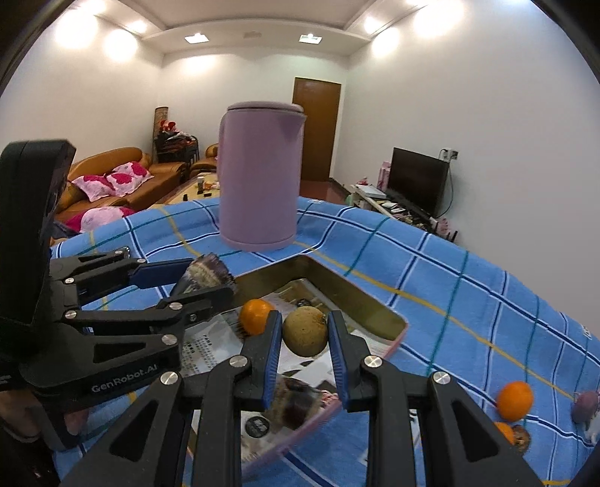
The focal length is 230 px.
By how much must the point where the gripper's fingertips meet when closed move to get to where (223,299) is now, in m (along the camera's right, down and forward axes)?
(-0.053, -0.010, 0.014)

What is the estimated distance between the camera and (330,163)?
13.651ft

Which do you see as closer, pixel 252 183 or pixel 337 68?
pixel 252 183

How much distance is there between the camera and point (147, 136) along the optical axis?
3027 millimetres

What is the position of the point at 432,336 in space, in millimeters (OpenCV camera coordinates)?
(148, 90, 224)

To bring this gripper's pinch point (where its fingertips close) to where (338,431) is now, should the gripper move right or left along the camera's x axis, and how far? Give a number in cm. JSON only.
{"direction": "right", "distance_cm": 2.6}

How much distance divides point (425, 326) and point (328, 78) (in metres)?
4.57

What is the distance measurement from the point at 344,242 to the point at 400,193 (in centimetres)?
182.7

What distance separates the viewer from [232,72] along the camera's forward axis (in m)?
2.97

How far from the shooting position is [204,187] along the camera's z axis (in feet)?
5.57

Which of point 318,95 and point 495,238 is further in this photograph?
point 318,95

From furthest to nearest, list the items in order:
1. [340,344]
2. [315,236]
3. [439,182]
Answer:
[439,182]
[315,236]
[340,344]

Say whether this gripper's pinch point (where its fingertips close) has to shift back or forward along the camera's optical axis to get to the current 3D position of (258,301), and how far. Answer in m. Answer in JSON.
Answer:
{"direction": "forward", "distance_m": 0.078}

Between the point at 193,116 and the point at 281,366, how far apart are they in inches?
177.19

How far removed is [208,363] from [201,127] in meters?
4.40

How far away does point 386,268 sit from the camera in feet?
1.02

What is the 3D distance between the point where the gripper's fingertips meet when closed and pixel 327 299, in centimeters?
13.7

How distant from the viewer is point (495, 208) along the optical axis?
102.4 centimetres

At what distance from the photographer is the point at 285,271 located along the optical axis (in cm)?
26.4

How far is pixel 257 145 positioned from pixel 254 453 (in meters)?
0.33

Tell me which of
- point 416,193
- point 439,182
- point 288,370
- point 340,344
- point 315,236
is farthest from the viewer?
point 416,193

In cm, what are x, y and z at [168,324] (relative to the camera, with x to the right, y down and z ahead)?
(-6.7, 3.3, 9.7)

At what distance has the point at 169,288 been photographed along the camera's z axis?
0.24 m

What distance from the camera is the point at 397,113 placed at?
199.9 cm

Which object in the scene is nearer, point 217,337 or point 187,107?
point 217,337

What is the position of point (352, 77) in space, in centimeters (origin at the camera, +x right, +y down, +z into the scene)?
(86.9, -316.1, 305.2)

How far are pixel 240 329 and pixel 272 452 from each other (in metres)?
0.14
